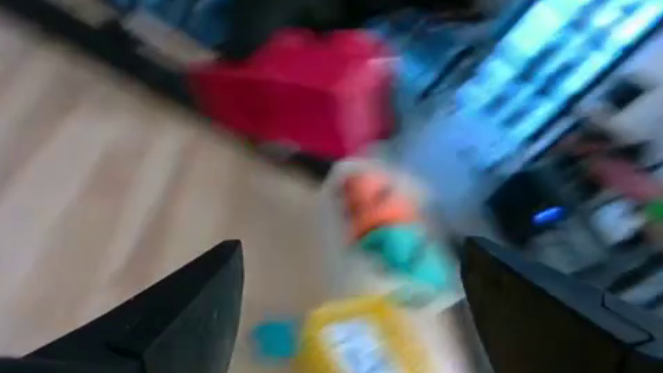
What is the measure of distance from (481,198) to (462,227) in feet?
2.63

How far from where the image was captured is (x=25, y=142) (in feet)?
1.29

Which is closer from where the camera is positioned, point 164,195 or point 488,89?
point 164,195

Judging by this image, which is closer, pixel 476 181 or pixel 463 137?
pixel 476 181

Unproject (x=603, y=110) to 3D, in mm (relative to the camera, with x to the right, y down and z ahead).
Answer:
(2329, -647, 3911)

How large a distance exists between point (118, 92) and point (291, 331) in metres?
0.34

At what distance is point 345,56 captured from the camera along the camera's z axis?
0.15m

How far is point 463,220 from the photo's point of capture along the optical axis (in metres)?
3.24

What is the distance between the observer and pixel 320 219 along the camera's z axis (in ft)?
1.97

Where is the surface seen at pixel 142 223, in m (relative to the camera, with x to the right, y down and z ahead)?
(-0.174, 0.034, 0.412)

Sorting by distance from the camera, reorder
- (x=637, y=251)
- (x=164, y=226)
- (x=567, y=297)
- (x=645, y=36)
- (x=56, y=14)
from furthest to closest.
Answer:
(x=645, y=36) → (x=637, y=251) → (x=56, y=14) → (x=164, y=226) → (x=567, y=297)

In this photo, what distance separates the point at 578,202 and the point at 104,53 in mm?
3630

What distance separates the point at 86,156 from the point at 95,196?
51mm

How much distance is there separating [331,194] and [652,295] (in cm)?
364.9

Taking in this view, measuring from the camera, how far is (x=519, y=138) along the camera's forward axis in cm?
422.8

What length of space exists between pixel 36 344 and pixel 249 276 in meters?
0.20

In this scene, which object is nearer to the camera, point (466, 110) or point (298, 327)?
point (298, 327)

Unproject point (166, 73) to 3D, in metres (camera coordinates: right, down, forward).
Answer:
(-0.212, -0.145, 0.576)

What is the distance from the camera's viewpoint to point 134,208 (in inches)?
16.45

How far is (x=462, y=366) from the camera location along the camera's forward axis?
0.56 m

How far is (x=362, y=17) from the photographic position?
0.724 feet

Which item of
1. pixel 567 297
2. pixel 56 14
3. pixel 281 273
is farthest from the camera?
pixel 56 14

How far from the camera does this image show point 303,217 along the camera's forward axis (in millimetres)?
580
